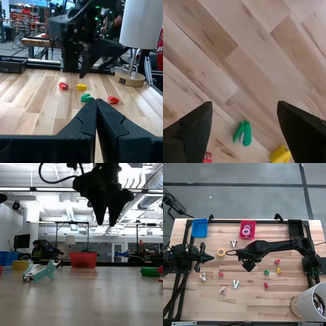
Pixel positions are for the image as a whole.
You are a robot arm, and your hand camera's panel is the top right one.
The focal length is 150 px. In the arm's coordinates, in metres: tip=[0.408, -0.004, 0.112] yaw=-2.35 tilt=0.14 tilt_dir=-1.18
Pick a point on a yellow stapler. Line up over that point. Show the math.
Yellow stapler: pixel (280, 155)
Going straight down, the gripper lands at: (234, 76)
Error right in the image ≈ 0.078 m
Error up in the image ≈ -0.133 m
Image right, in the arm's axes = (cos(yaw), sin(yaw)) = (cos(-2.35), sin(-2.35)) = (-0.703, -0.711)
Image up, in the arm's axes = (-sin(yaw), cos(yaw)) = (0.711, -0.703)
Move = error right * image right + error up * image up = 0.078 * (-0.703, -0.711) + (-0.133) * (0.711, -0.703) = (-0.149, 0.038) m
Goal = tip + move = (0.408, -0.004) + (-0.149, 0.038) = (0.259, 0.034) m
Length of the move = sqrt((-0.149)^2 + 0.038^2) = 0.154 m
Lined up before moving (within 0.02 m)? 0.154 >= 0.02, so no
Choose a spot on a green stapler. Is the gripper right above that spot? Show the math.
Green stapler: pixel (243, 132)
Going straight down, the gripper lands at: (234, 76)
Error right in the image ≈ 0.014 m
Error up in the image ≈ -0.089 m
Image right, in the arm's axes = (cos(yaw), sin(yaw)) = (cos(-2.35), sin(-2.35)) = (-0.703, -0.711)
Image up, in the arm's axes = (-sin(yaw), cos(yaw)) = (0.711, -0.703)
Move = error right * image right + error up * image up = 0.014 * (-0.703, -0.711) + (-0.089) * (0.711, -0.703) = (-0.073, 0.053) m
Goal = tip + move = (0.408, -0.004) + (-0.073, 0.053) = (0.335, 0.049) m
Length of the move = sqrt((-0.073)^2 + 0.053^2) = 0.090 m
Lined up (within 0.02 m)? 0.090 >= 0.02, so no
